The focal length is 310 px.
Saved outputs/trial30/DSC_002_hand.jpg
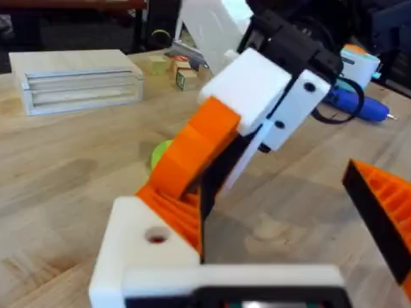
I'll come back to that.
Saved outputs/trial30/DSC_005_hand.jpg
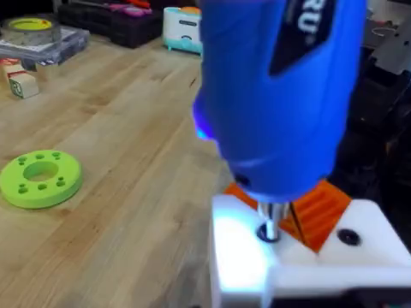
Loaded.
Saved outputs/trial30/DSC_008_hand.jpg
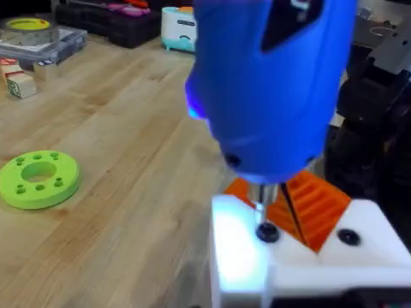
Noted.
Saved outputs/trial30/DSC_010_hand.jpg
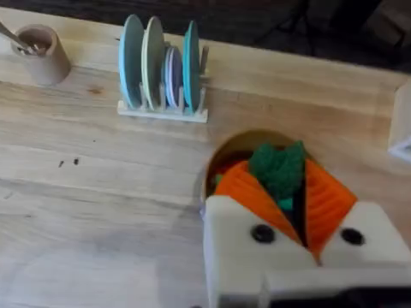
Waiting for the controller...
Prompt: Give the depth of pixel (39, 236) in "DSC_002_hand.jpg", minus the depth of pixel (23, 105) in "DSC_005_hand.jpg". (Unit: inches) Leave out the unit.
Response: -7.9

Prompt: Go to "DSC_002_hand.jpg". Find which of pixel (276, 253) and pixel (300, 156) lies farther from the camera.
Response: pixel (300, 156)

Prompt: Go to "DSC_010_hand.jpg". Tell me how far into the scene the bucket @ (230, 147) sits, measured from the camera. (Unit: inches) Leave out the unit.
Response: 14.2

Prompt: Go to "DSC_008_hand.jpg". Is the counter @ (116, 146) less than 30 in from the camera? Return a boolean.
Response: true

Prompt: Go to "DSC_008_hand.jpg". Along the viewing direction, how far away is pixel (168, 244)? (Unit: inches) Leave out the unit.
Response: 13.1

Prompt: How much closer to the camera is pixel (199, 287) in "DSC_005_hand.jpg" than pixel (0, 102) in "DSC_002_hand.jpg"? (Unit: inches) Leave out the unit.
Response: 6.8

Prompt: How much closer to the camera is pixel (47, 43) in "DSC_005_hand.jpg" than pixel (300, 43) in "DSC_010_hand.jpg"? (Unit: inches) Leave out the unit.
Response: 38.2

